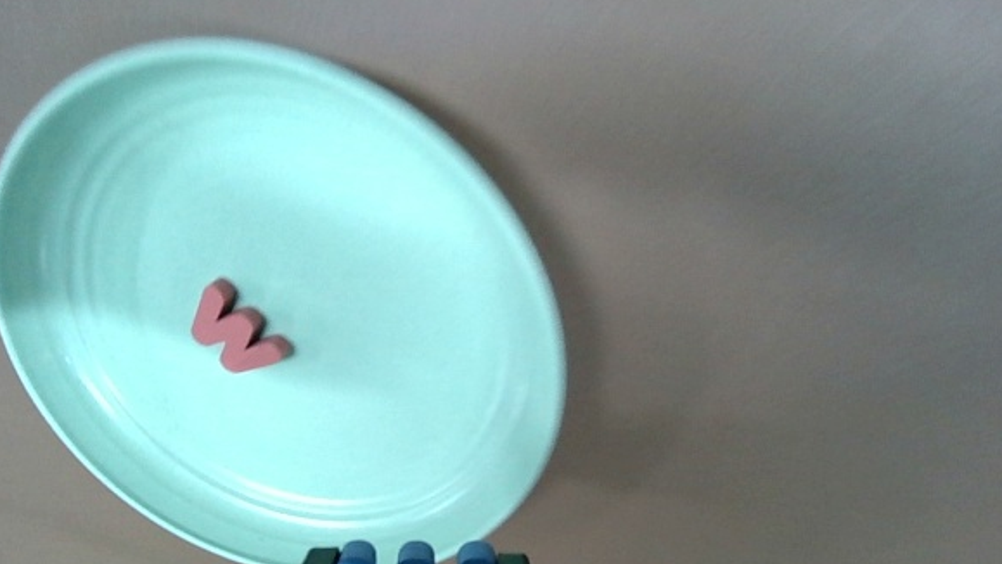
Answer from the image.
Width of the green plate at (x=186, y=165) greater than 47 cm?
No

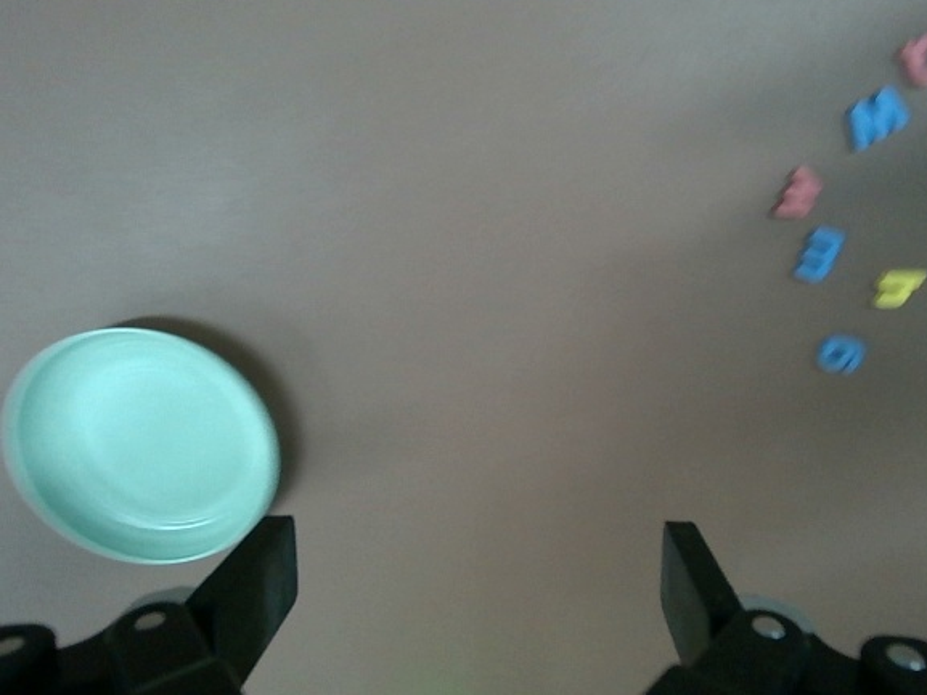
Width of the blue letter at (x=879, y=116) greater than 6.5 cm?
No

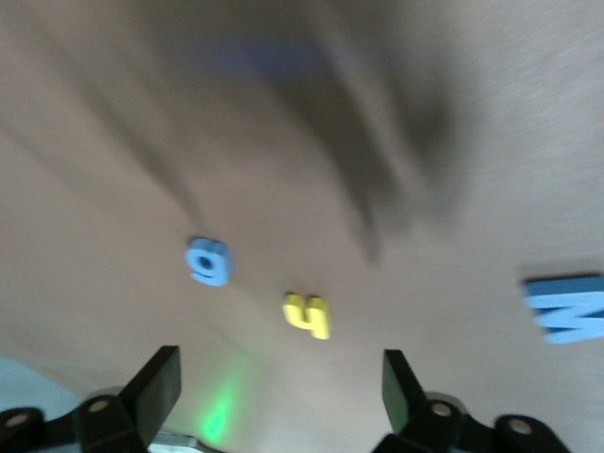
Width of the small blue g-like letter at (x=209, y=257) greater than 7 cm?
No

